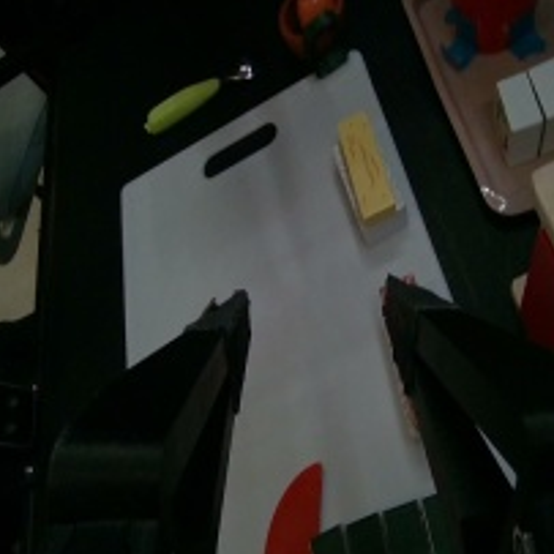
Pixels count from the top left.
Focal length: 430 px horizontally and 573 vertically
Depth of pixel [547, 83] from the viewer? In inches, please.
11.7 in
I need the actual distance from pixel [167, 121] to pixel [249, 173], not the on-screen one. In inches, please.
4.8 in
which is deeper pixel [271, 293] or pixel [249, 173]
Pixel [249, 173]
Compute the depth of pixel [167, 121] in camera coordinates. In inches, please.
18.4 in
